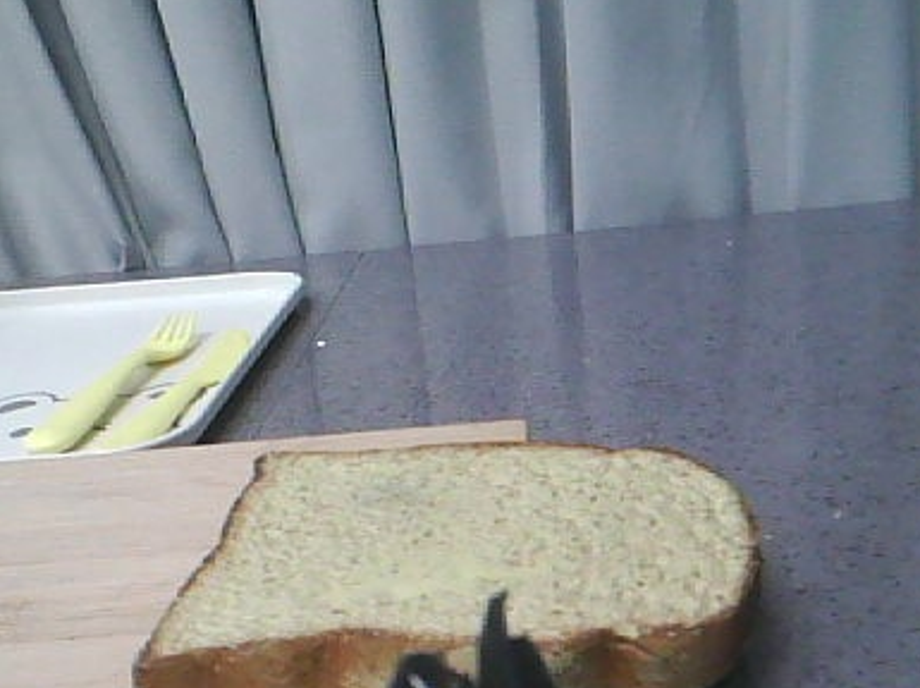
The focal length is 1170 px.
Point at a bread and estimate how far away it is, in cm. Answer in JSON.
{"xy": [352, 562], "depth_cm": 29.5}
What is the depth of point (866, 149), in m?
0.723
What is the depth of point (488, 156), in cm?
76.7
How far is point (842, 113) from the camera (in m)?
0.716
